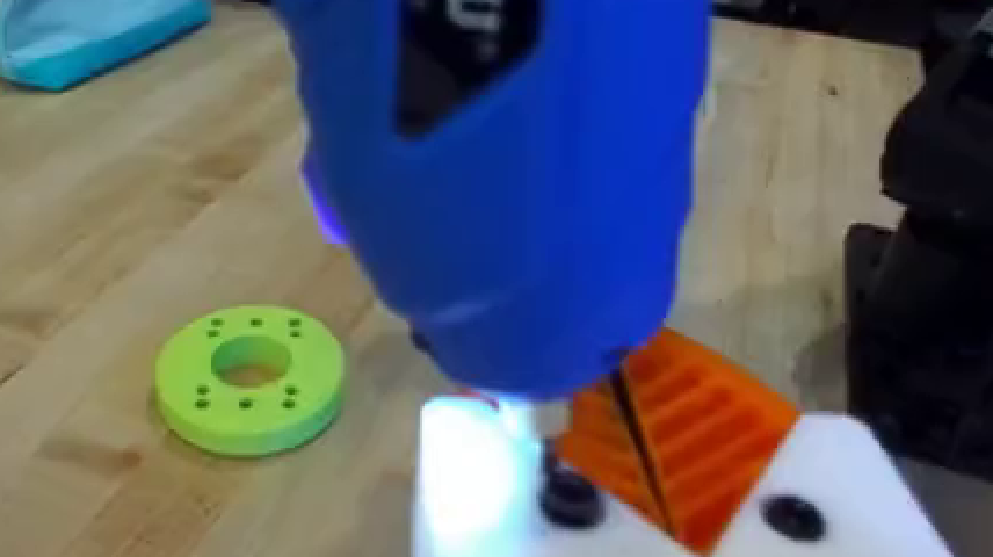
**Question:** Jaw opening for the green disc?
(A) 3.3 inches (B) 5.1 inches
**Answer:** A

**Question:** distance camera the green disc
(A) 27.9 inches (B) 14.5 inches
**Answer:** B

